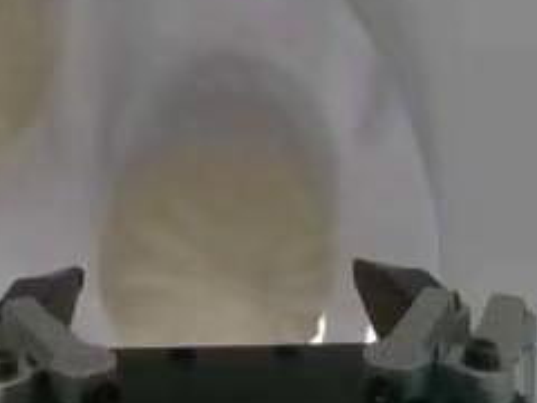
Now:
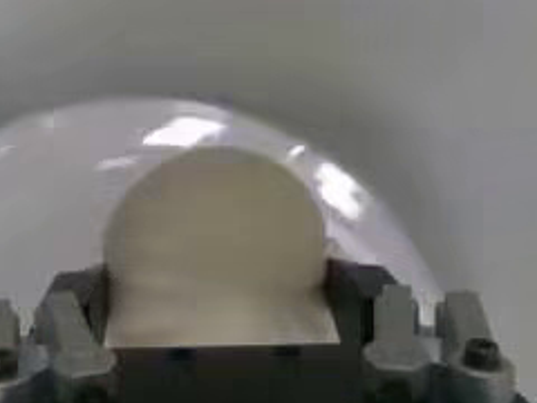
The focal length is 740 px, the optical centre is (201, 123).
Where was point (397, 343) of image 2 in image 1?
on the gripper
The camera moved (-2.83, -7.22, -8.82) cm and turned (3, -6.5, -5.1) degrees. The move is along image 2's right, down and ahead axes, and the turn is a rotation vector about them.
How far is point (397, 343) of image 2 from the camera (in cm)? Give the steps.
In image 1: it moves with the camera, so can't triangulate
Depth ≈ 16.1 cm
